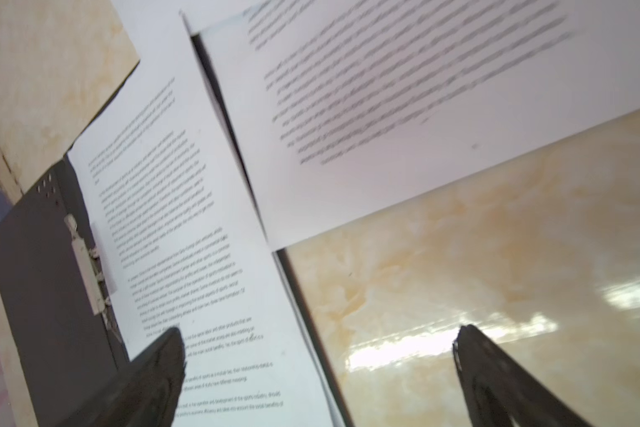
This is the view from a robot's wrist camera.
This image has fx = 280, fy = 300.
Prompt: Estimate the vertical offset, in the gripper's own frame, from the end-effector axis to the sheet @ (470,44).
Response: 0.083m up

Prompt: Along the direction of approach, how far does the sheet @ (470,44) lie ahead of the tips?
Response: About 0.081m

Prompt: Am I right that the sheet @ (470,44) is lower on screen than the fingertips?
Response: No

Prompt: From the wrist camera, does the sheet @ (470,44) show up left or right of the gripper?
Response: Right

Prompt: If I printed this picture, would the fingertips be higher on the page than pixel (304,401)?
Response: Yes

